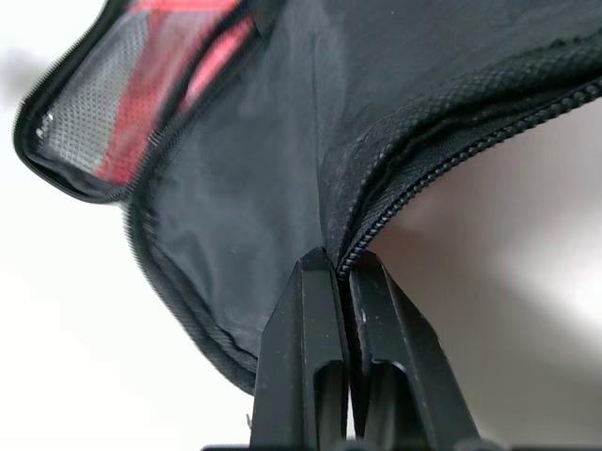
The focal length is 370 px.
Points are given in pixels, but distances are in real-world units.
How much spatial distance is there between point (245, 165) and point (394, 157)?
93mm

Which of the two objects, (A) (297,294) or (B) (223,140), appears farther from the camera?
(B) (223,140)

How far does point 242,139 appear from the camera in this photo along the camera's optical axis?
0.160m

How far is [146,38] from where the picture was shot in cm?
19.1

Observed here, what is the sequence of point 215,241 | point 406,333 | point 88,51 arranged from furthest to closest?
point 88,51
point 215,241
point 406,333

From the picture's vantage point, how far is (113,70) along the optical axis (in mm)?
197

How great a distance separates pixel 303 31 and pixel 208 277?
0.361 feet

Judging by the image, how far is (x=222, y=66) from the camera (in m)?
0.171

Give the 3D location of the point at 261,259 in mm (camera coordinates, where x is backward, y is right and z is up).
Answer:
(-130, -12, -12)

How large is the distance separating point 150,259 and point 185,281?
0.028 metres

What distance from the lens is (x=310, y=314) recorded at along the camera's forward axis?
6.8cm

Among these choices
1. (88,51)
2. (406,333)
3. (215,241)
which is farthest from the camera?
(88,51)

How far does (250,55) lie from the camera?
0.169m

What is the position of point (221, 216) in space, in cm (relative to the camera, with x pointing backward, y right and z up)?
(-14.8, -3.0, 0.4)

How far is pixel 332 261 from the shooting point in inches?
3.13

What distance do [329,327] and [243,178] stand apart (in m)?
0.098

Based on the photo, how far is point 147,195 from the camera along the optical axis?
0.576 feet

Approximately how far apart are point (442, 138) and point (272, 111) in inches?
4.07

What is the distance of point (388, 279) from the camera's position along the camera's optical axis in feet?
0.243

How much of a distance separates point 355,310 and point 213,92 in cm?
13.4

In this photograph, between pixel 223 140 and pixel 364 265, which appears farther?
pixel 223 140

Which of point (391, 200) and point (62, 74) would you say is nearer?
point (391, 200)

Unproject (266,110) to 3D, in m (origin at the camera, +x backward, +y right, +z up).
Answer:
(-0.159, -0.013, 0.050)
